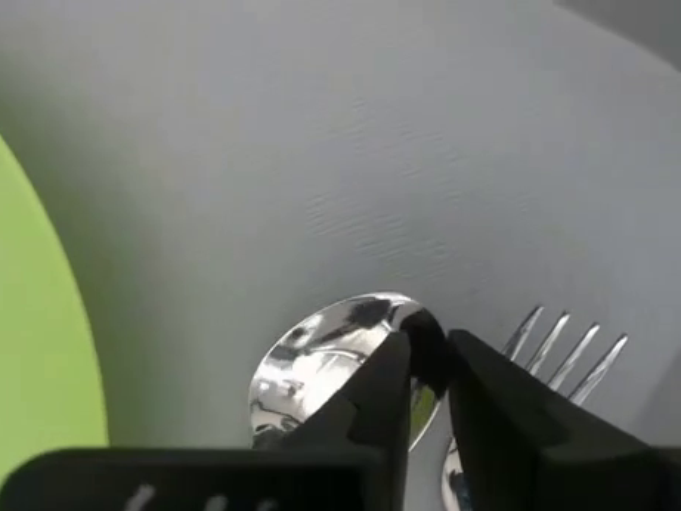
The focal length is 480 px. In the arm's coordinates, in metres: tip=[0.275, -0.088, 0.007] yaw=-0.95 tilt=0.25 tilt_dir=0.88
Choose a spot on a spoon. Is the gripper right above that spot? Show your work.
Spoon: at (327, 346)
Going straight down, the gripper lands at: (422, 337)
Gap right in the image ≈ -0.025 m
Gap up in the image ≈ -0.003 m
Image right, in the arm's axes = (cos(yaw), sin(yaw)) = (cos(-0.95), sin(-0.95)) = (0.582, -0.813)
Image up, in the arm's axes = (-sin(yaw), cos(yaw)) = (0.813, 0.582)
Move = gap right · image right + gap up · image up = -0.025 · (0.582, -0.813) + (-0.003) · (0.813, 0.582) = (-0.017, 0.019) m
Target = tip + move = (0.275, -0.088) + (-0.017, 0.019) = (0.258, -0.069) m
Length of the move = √((-0.017)² + 0.019²) = 0.025 m
Lined up (within 0.02 m)? 0.025 ≥ 0.02, so no
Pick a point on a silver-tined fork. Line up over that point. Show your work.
Silver-tined fork: at (455, 496)
Going straight down, the gripper lands at: (422, 337)
Gap right in the image ≈ 0.009 m
Gap up in the image ≈ -0.044 m
Image right, in the arm's axes = (cos(yaw), sin(yaw)) = (cos(-0.95), sin(-0.95)) = (0.582, -0.813)
Image up, in the arm's axes = (-sin(yaw), cos(yaw)) = (0.813, 0.582)
Move = gap right · image right + gap up · image up = 0.009 · (0.582, -0.813) + (-0.044) · (0.813, 0.582) = (-0.031, -0.033) m
Target = tip + move = (0.275, -0.088) + (-0.031, -0.033) = (0.244, -0.121) m
Length of the move = √((-0.031)² + (-0.033)²) = 0.045 m
Lined up before moving (within 0.02 m)? 0.045 ≥ 0.02, so no
